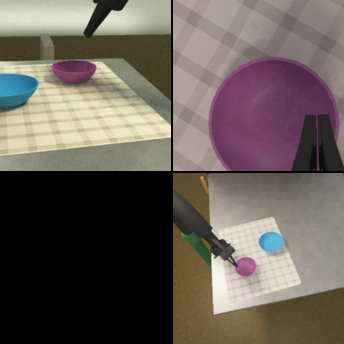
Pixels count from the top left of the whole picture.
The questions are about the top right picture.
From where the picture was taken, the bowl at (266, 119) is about 273 mm away.
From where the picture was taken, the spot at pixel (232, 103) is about 270 mm away.
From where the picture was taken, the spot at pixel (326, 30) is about 264 mm away.
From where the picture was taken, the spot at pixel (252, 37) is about 289 mm away.
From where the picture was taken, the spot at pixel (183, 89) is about 309 mm away.
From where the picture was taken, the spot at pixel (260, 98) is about 276 mm away.
